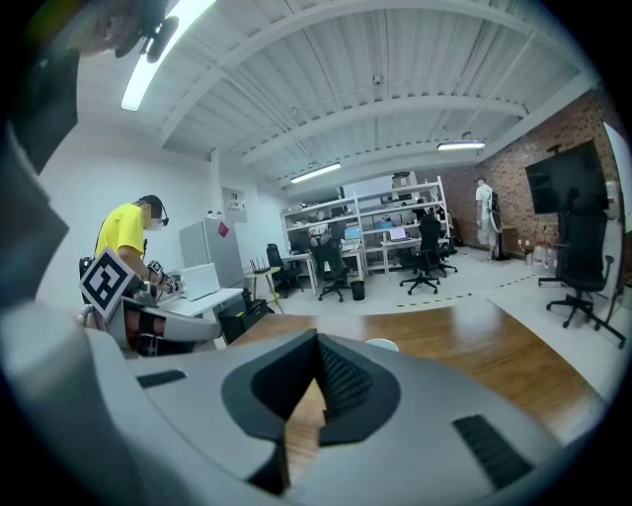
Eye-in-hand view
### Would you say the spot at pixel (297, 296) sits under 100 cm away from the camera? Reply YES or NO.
NO

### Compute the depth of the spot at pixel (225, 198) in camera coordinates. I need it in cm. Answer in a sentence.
Relative to the camera, the spot at pixel (225, 198) sits at a depth of 206.6 cm.

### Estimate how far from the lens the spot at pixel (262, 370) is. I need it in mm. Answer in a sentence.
In this image, the depth of the spot at pixel (262, 370) is roughly 69 mm.

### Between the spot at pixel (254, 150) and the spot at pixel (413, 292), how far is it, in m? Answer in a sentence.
Measured point to point, the spot at pixel (413, 292) and the spot at pixel (254, 150) are 3.594 m apart.

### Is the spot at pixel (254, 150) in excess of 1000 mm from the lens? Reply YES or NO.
YES

